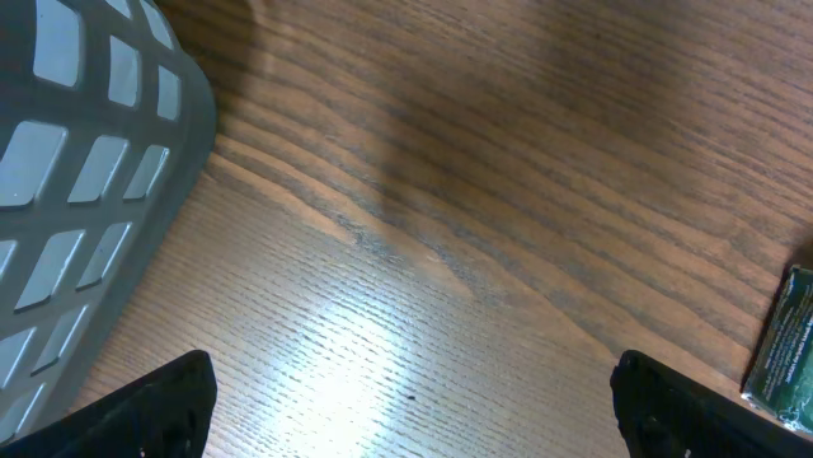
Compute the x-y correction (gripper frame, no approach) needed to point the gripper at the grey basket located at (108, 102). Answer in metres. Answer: 0.09 m left; 0.05 m up
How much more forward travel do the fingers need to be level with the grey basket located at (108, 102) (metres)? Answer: 0.05 m
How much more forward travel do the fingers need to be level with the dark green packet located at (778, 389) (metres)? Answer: 0.05 m
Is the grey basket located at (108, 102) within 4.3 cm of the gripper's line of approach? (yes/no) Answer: no
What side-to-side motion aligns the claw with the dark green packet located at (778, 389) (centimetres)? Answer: 16 cm right
